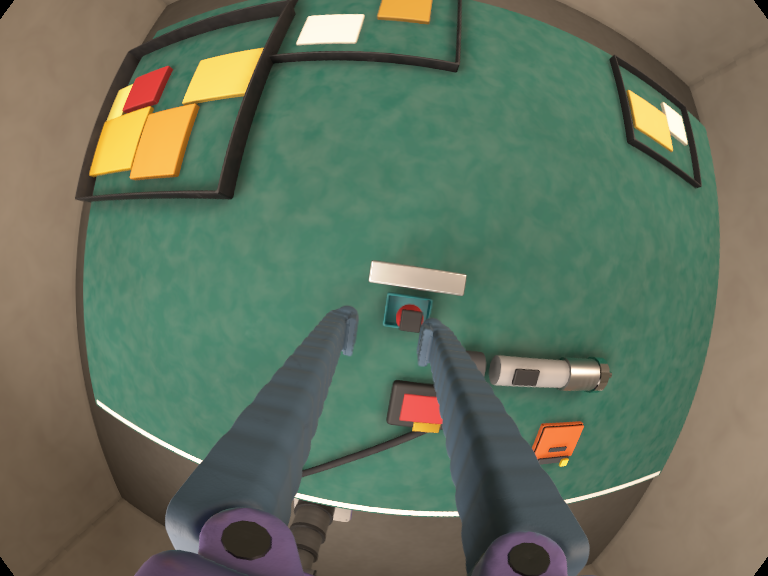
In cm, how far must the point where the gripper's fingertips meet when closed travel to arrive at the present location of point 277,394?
20.5

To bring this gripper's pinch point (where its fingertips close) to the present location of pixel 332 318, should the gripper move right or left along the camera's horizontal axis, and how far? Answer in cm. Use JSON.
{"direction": "left", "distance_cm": 5.2}

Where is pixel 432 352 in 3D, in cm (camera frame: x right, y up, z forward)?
(4.5, -6.0, 25.5)

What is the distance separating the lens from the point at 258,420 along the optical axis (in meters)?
0.078

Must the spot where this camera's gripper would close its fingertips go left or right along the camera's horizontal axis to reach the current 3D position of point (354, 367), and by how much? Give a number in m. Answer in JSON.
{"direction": "left", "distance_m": 0.057}

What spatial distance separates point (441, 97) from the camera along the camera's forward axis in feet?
1.485

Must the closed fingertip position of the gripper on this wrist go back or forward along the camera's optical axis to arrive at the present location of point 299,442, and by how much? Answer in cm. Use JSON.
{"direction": "back", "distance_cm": 21.9}

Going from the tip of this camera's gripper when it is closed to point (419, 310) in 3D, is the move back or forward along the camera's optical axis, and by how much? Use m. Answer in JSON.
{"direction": "forward", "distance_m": 0.105}

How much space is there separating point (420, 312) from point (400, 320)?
2.9 cm

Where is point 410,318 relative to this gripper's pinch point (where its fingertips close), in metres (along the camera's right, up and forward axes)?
(0.032, 0.009, 0.082)

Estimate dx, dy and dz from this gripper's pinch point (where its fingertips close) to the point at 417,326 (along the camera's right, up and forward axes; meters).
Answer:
(0.041, -0.002, 0.083)

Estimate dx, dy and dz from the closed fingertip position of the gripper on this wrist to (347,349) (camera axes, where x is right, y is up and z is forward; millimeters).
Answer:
(-40, -9, -32)

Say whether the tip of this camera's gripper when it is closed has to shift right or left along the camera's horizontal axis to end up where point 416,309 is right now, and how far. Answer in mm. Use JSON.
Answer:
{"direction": "right", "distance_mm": 42}

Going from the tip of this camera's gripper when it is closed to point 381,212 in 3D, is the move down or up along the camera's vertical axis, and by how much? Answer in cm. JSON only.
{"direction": "up", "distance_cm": 18.0}

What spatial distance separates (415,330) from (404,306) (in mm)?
42

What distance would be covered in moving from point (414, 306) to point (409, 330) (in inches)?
1.55

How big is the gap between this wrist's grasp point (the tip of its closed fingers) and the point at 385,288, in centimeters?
18.8

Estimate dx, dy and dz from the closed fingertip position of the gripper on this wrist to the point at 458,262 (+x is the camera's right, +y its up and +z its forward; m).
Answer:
(0.124, 0.094, 0.175)

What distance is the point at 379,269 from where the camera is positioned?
36.9 cm

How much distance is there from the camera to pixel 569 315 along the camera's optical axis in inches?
18.68
